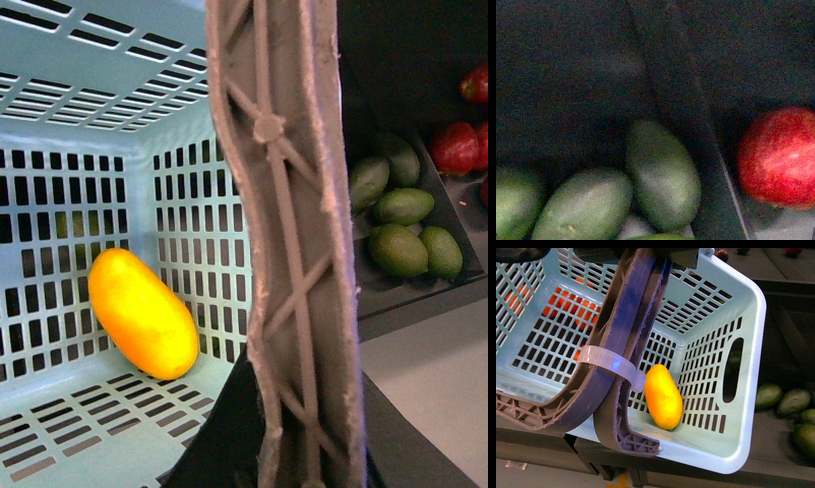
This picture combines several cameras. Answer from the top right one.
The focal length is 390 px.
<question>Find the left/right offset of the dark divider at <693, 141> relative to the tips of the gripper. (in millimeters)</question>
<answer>57 to the right</answer>
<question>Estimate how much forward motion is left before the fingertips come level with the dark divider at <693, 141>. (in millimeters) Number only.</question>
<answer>207</answer>
